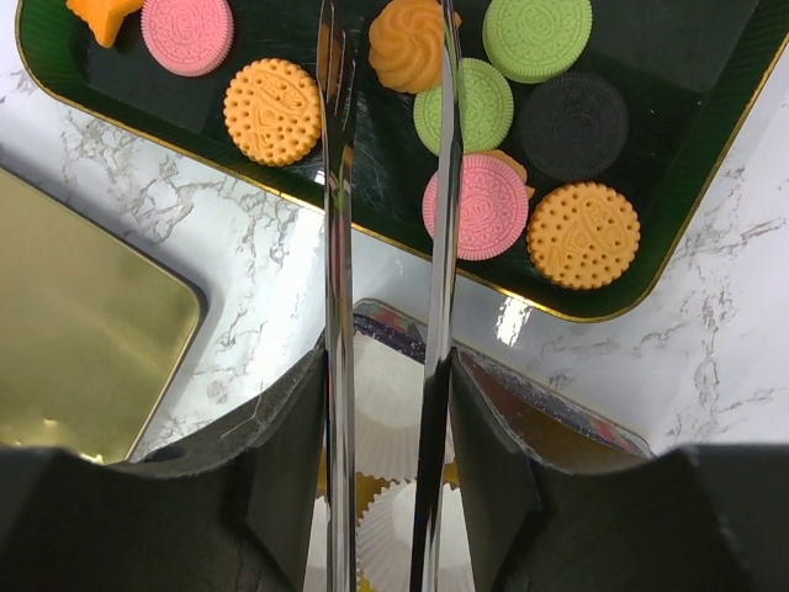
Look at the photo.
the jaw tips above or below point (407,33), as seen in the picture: below
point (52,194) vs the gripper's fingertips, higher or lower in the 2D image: higher
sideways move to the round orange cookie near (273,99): 5.2 centimeters left
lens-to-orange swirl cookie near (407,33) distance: 20.4 centimeters
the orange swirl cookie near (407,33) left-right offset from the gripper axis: 0.9 centimeters right
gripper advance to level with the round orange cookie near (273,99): 13.2 centimeters
